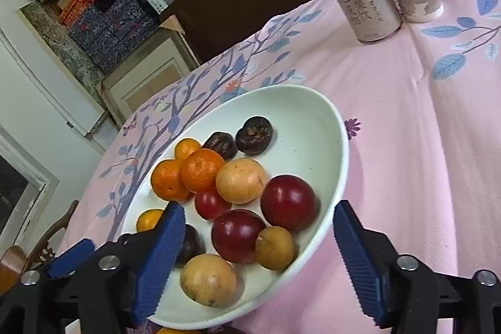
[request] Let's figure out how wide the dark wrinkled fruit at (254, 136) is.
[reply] Around 3.4 cm.
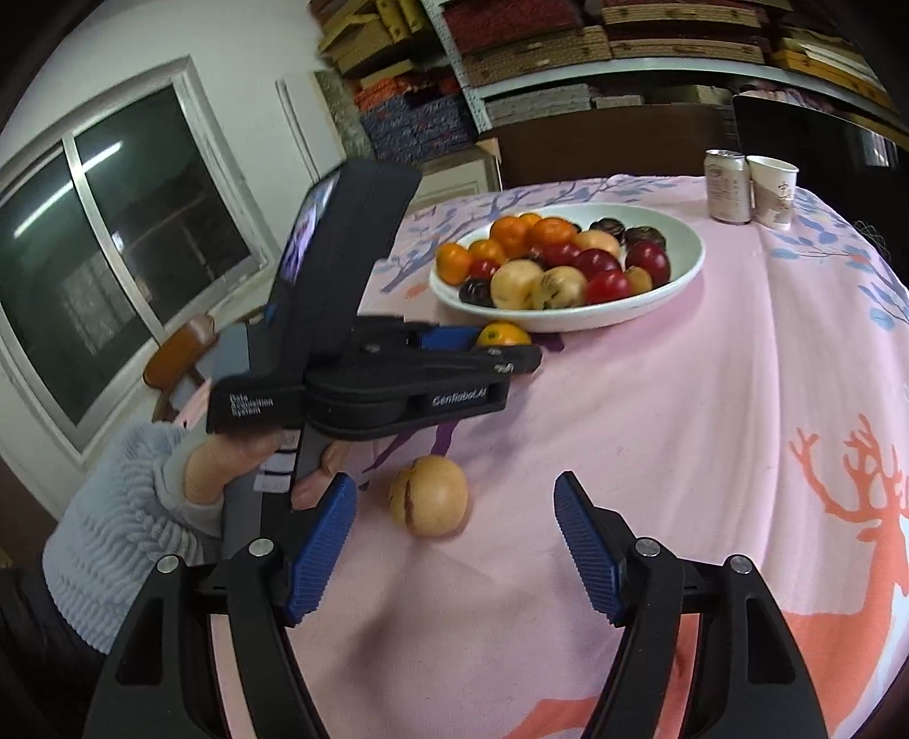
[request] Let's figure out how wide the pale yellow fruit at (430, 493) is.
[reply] Around 3.8 cm.
